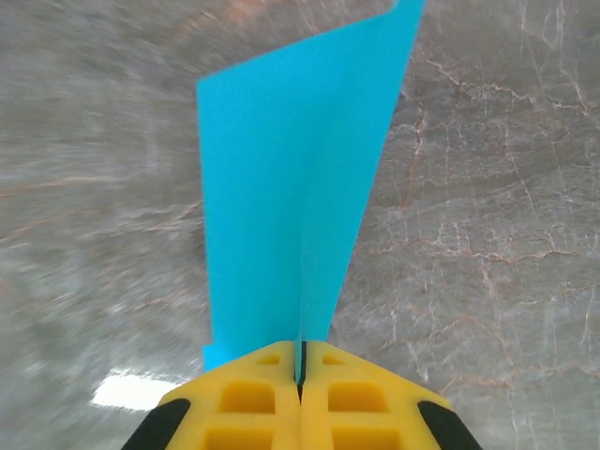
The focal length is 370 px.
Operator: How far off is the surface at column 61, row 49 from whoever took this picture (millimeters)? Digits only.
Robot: 138
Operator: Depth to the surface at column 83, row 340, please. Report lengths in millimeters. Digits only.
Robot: 144
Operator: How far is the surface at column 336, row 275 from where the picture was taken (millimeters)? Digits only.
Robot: 151
